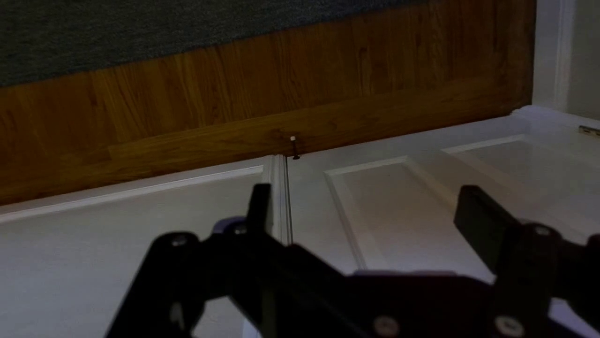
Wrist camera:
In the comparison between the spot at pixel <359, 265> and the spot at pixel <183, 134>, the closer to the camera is the spot at pixel <359, 265>.
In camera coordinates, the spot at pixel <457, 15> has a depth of 44.3 inches.
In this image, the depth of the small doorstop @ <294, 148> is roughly 46.4 inches.
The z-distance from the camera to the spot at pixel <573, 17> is 40.0 inches.
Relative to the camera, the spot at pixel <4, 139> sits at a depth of 44.9 inches.
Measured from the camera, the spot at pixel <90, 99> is 44.0 inches away.
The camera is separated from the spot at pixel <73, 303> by 24.4 inches.
